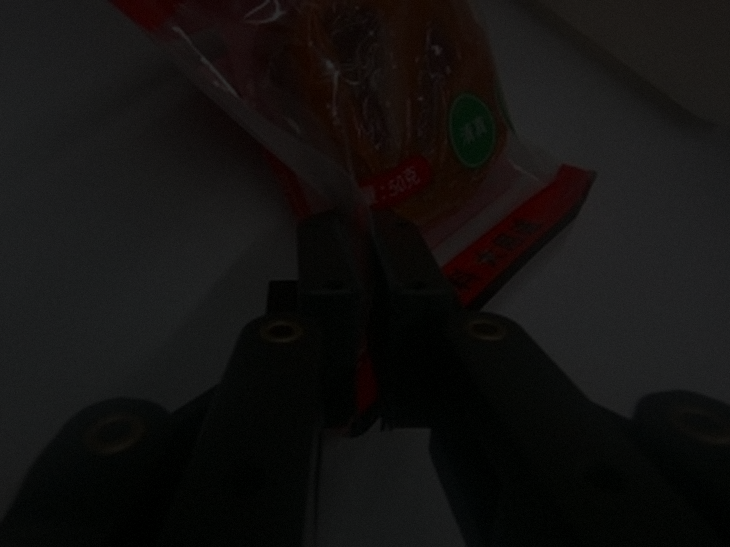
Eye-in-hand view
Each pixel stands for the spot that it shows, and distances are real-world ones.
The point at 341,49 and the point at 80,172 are 6 centimeters apart.
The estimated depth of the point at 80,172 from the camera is 10 centimeters.
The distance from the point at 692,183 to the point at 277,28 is 16 centimeters.
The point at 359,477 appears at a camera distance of 10 centimeters.
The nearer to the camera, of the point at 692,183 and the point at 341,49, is the point at 341,49.
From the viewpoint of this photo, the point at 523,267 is 14 centimeters away.
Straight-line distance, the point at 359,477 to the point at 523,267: 7 centimeters.
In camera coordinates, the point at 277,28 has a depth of 9 centimeters.
